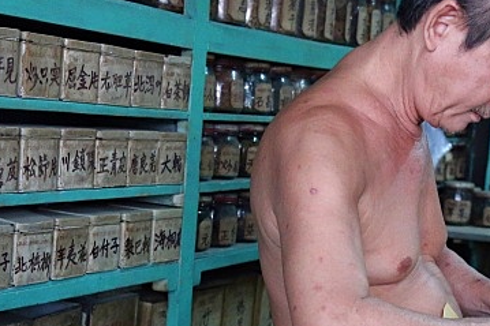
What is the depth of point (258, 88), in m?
3.348
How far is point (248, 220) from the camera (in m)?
3.471
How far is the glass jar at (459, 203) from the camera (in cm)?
510.9
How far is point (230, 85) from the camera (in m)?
3.189
